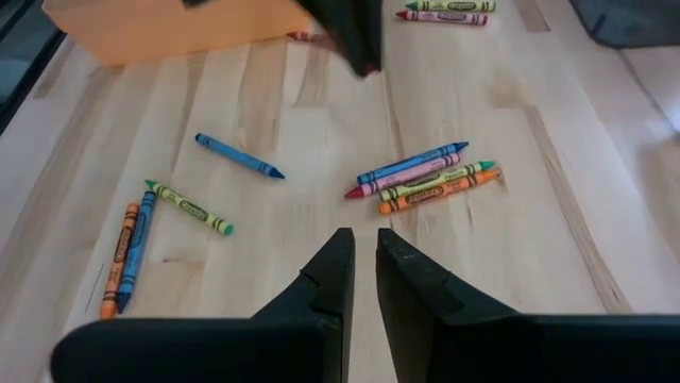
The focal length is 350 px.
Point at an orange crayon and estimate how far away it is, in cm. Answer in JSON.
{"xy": [475, 180], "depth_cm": 25.1}
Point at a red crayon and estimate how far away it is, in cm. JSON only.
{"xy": [473, 19], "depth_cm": 35.1}
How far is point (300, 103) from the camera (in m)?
0.32
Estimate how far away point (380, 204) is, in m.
0.25
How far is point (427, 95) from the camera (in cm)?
30.8
